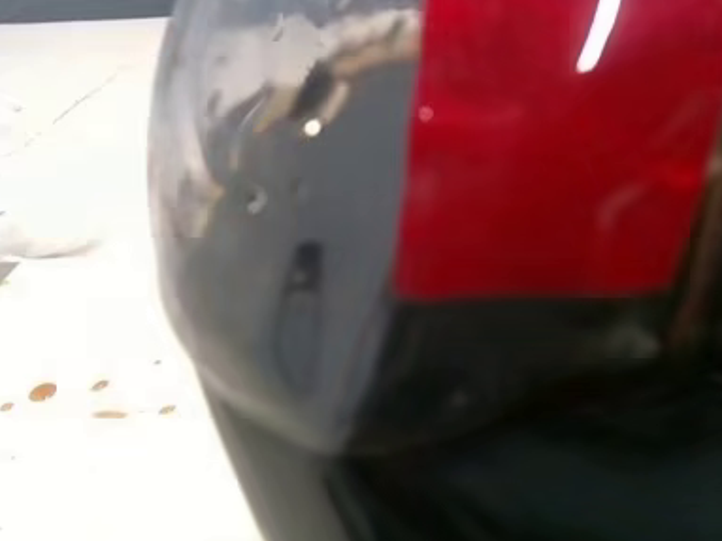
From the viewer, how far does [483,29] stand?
128 millimetres

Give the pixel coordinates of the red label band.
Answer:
[572, 85]

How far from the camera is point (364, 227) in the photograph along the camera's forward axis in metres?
0.140

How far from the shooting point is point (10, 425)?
229 millimetres

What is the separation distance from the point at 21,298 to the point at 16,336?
0.080ft

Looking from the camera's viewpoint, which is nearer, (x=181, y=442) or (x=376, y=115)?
(x=376, y=115)

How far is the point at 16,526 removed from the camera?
0.195 meters

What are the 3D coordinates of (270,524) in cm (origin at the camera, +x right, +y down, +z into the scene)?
(-1.8, 5.0, 14.5)

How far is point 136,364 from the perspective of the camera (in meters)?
0.247

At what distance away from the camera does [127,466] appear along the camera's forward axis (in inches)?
8.25

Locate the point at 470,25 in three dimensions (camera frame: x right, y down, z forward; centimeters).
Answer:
(1.9, -4.2, 12.9)

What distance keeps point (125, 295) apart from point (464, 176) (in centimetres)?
18.5

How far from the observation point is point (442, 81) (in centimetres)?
13.1

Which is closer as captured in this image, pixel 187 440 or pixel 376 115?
pixel 376 115

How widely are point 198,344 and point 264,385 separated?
0.037m

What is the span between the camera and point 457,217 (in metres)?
0.133

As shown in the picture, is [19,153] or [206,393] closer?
[206,393]

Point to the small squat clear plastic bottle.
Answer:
(600,349)

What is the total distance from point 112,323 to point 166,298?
34 mm
